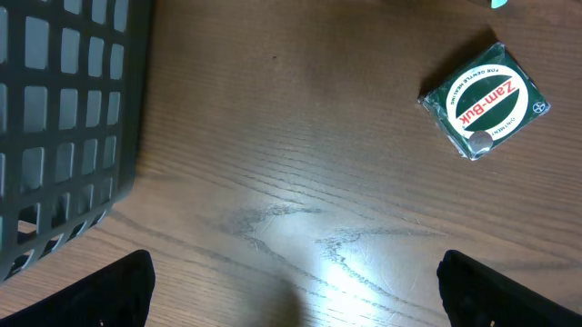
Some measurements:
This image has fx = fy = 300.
**If the gripper moves 7 cm in the direction it points, is it still short of the green round-label Zam-Buk tin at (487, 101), or not? (Y/N)**
Y

**Say the move that gets the fingers lined up with the green round-label Zam-Buk tin. Roughly is fine.**
14 cm right, 2 cm up

